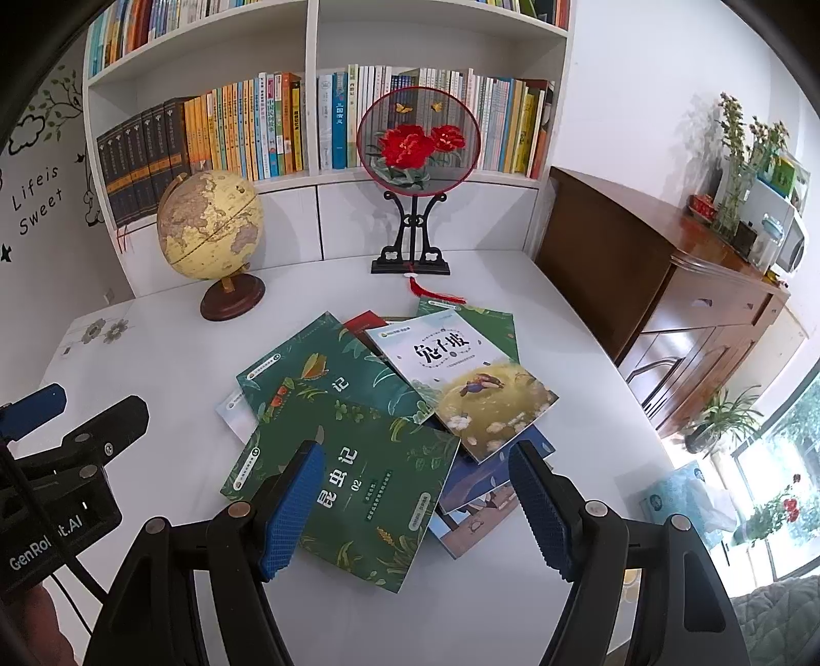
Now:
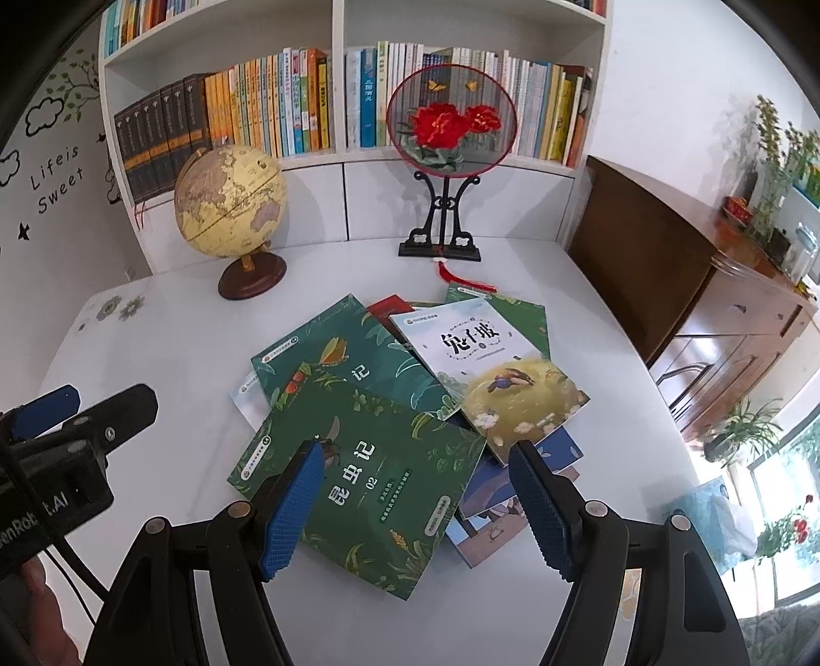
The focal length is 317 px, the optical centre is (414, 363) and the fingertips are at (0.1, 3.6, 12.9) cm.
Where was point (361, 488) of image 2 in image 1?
[347, 490]
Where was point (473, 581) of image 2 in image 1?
[458, 571]
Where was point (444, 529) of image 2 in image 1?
[427, 523]
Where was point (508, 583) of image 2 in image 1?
[492, 573]
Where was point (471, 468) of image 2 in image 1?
[447, 466]
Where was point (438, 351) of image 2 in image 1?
[411, 361]
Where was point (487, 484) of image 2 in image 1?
[464, 480]
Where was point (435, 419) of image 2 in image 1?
[412, 423]
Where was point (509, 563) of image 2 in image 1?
[491, 554]
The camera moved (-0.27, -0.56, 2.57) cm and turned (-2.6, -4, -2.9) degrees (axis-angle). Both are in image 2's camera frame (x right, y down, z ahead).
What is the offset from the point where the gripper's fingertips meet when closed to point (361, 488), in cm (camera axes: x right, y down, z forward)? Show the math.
In image 1: (347, 490)
Lens distortion: too large to triangulate
Depth ~ 26.2 cm
Right of the camera ~ -4.7 cm
Down from the camera ~ 11.0 cm
From the fingertips = (right, down, depth) - fingertips = (-4.7, 11.0, 26.2) - (0.1, 3.6, 12.9) = (-4.8, 7.4, 13.3) cm
Between the fingers? no
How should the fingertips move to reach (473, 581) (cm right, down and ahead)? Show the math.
In image 1: (458, 571)
Lens distortion: too large to triangulate
Depth ~ 22.9 cm
Right of the camera ~ 5.3 cm
Down from the camera ~ 19.3 cm
From the fingertips = (right, down, depth) - fingertips = (5.3, 19.3, 22.9) - (0.1, 3.6, 12.9) = (5.2, 15.7, 10.0) cm
Between the fingers? no
